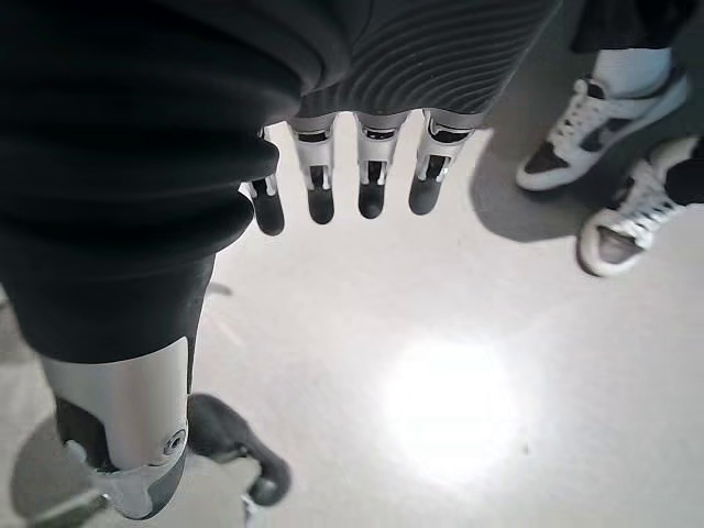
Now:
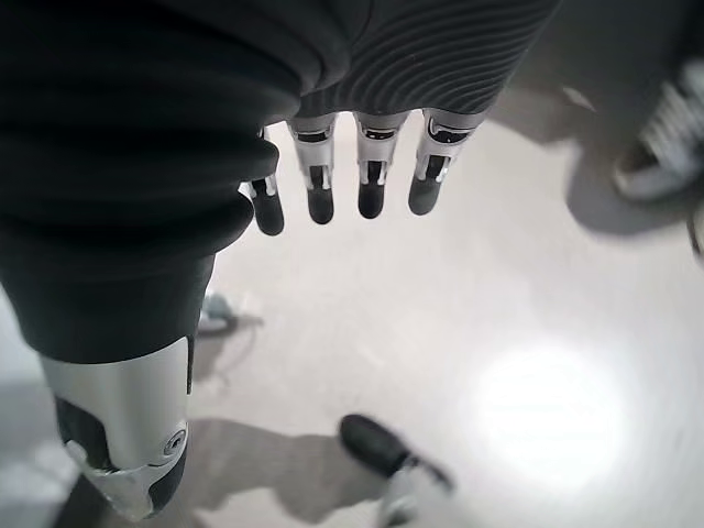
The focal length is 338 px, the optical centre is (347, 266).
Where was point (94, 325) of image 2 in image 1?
on the gripper
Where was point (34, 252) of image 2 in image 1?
on the gripper
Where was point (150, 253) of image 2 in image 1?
on the gripper
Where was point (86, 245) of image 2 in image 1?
on the gripper
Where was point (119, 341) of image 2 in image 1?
on the gripper
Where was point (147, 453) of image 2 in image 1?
on the gripper
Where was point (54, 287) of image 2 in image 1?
on the gripper
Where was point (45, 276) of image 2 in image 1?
on the gripper
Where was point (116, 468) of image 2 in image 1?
on the gripper
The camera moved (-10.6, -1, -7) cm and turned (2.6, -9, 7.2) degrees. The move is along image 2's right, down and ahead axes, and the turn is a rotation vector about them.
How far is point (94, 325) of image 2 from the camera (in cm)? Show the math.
In image 1: it moves with the camera, so can't triangulate
Depth by eye ≈ 5.0 cm
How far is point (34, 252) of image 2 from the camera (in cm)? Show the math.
In image 1: it moves with the camera, so can't triangulate
Depth by eye ≈ 4.3 cm
